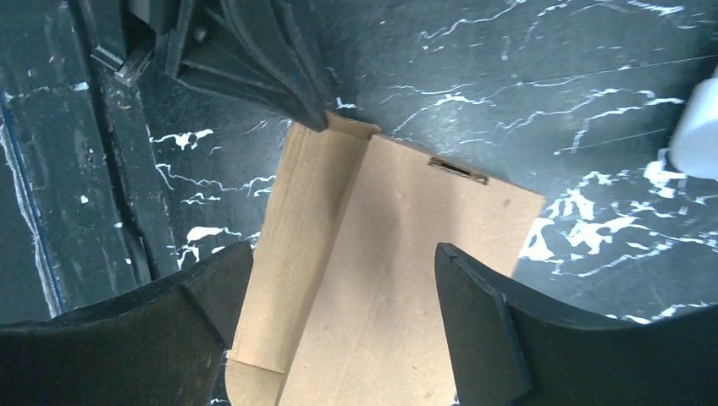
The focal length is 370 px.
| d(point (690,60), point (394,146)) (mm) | 182 |
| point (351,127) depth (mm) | 221 |
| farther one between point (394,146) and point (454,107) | point (454,107) |
